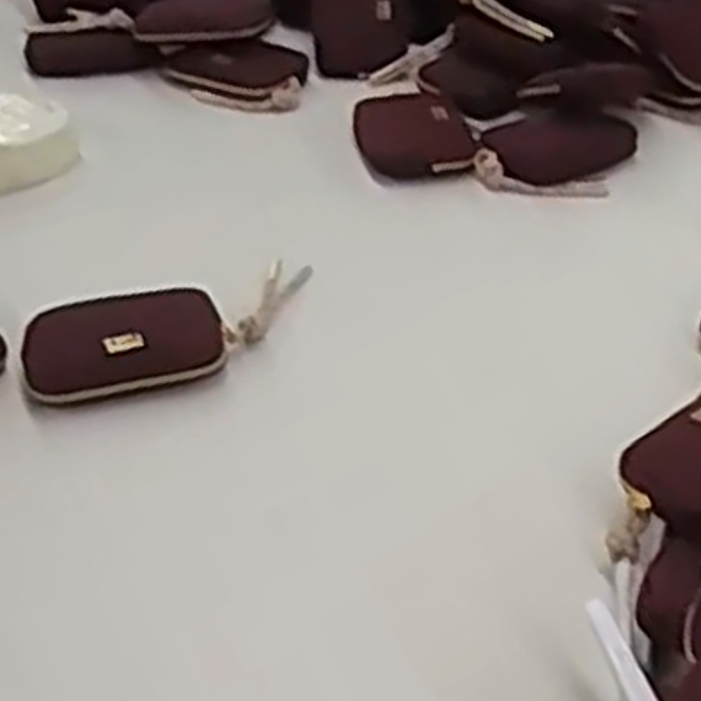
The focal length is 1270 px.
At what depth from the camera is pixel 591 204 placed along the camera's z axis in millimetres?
945

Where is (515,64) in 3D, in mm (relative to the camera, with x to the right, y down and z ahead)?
(138, -239, 1041)

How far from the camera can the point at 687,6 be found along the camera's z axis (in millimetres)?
1063

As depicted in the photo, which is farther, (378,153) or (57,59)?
(57,59)

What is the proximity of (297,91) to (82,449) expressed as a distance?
45.8 cm

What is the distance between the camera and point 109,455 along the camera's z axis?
72.3cm

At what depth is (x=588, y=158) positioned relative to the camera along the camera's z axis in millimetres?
971

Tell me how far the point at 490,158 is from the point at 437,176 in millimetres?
43

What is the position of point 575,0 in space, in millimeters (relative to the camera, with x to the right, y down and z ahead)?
(193, -300, 1065)

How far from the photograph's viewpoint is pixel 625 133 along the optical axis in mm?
972

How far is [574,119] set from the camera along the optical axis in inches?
40.04

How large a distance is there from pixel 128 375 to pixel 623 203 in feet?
1.34

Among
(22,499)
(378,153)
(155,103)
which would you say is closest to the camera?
(22,499)

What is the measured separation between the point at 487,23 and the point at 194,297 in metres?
0.43

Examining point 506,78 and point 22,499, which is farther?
point 506,78

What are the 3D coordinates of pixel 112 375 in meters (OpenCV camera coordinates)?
(-0.139, 0.014, 0.749)

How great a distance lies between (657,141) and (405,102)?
208 mm

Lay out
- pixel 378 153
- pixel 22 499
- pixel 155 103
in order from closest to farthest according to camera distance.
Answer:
pixel 22 499
pixel 378 153
pixel 155 103

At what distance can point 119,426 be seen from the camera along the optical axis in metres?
0.74

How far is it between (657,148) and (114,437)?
0.52 metres

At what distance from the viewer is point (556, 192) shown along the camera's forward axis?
0.95 meters

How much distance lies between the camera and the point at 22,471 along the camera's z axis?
722 mm

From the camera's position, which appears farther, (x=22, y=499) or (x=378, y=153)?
(x=378, y=153)
